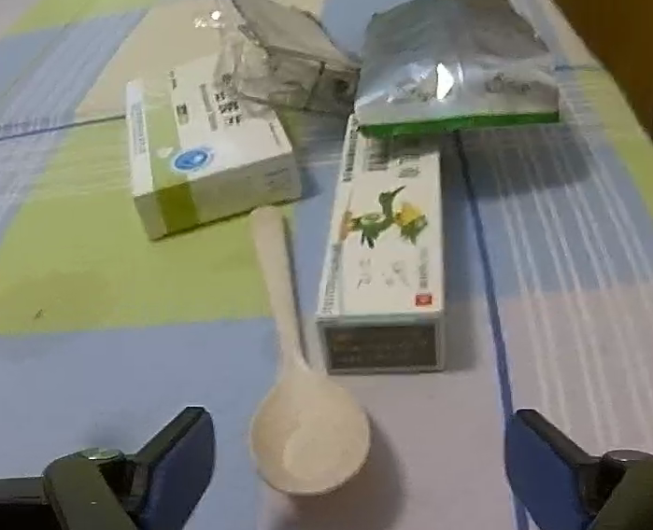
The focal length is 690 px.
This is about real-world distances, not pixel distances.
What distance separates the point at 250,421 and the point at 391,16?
0.225 metres

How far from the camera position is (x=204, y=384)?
0.233 m

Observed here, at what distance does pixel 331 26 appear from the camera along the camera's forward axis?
0.441 m

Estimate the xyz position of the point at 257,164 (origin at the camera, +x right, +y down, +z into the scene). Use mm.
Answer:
(-29, -42, 291)

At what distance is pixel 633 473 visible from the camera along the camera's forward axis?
87 millimetres

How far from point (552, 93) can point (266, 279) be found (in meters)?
0.136

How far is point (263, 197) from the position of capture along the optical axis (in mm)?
301

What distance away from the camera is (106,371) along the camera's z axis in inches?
9.58

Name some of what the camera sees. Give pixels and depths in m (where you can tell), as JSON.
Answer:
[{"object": "foil pouch", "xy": [459, 67], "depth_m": 0.268}, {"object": "long narrow box", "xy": [384, 254], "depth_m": 0.229}, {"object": "flat medicine box", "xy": [211, 160], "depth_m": 0.294}, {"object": "white spoon", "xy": [309, 440]}, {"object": "checked tablecloth", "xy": [62, 282], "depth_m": 0.287}]

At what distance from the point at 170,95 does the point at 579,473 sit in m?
0.303

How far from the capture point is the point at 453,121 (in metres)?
0.265

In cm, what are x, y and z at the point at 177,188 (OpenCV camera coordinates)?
(-6.2, -3.2, 28.7)

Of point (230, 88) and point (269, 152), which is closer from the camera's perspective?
point (269, 152)

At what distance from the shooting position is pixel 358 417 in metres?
0.199

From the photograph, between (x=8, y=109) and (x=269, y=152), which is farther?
(x=8, y=109)

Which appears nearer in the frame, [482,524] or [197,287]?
[482,524]

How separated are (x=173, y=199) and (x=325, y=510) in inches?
6.00

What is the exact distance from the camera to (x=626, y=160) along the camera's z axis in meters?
0.295
